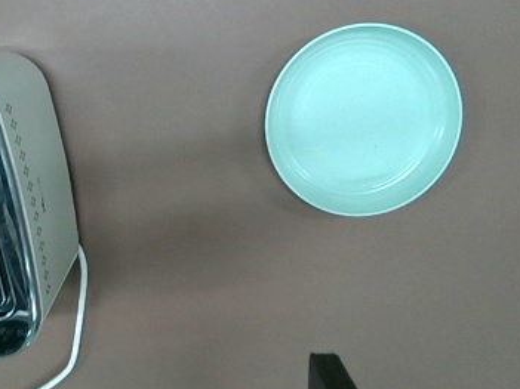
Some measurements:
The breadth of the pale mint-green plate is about 20 centimeters.
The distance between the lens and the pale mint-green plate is 59 centimeters.
